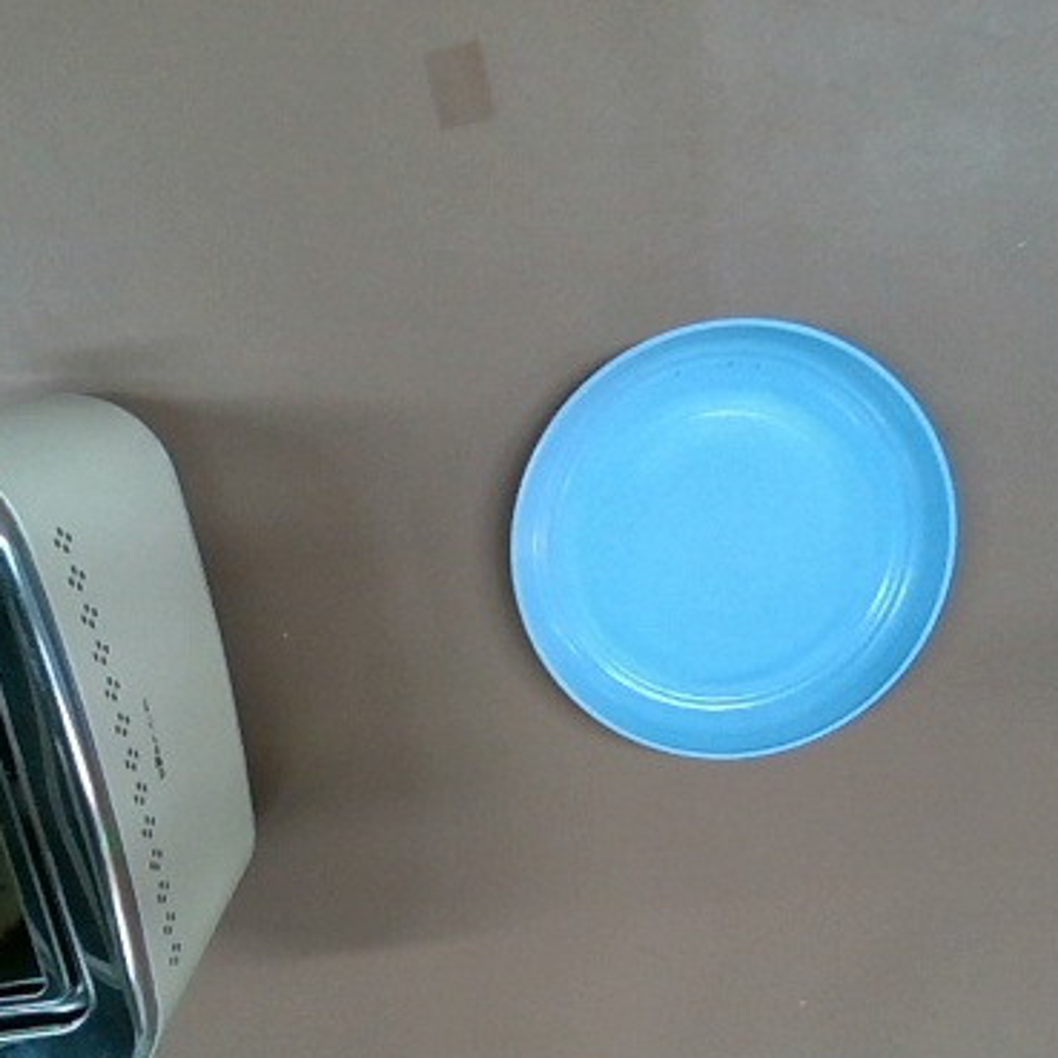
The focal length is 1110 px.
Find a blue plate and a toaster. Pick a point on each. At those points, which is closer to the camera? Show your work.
Blue plate: at (735, 534), depth ~ 50.9 cm
Toaster: at (15, 543), depth ~ 33.7 cm
Depths: 33.7 < 50.9
Answer: toaster
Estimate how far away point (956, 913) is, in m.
0.581
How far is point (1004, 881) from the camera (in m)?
0.576
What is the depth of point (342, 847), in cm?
56.5
